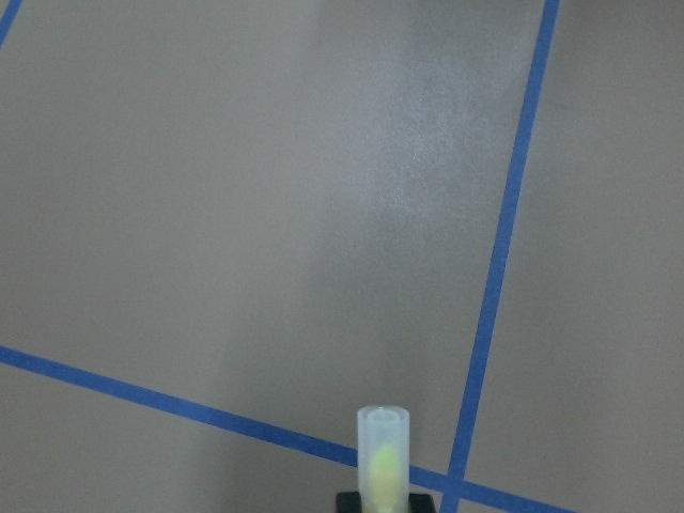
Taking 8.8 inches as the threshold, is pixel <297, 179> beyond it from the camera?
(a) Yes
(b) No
(a) Yes
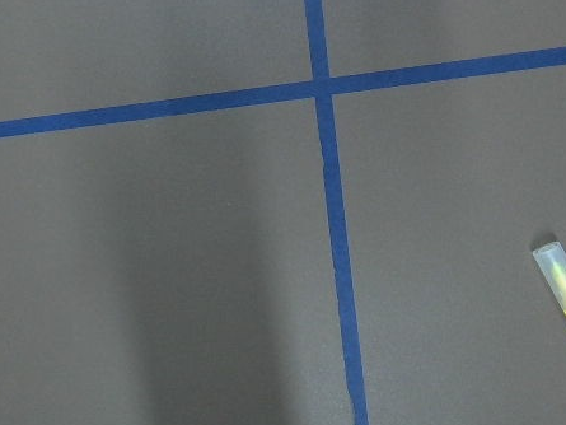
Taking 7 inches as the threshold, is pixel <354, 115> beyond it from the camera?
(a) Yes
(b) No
(a) Yes
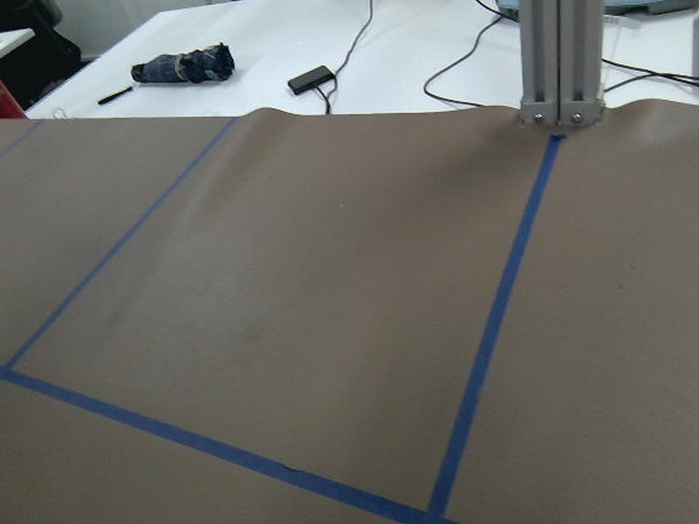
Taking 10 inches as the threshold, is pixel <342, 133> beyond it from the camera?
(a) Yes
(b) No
(a) Yes
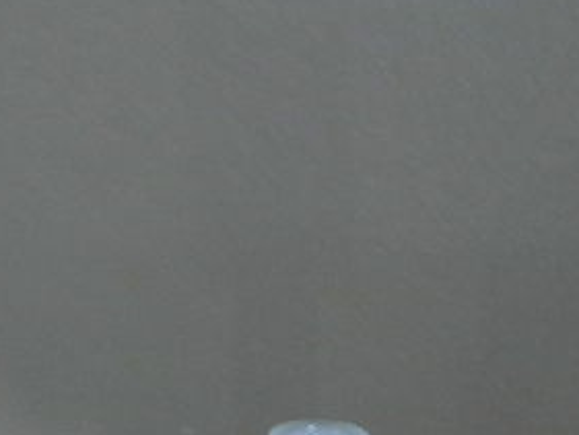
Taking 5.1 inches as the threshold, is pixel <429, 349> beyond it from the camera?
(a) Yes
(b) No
(a) Yes
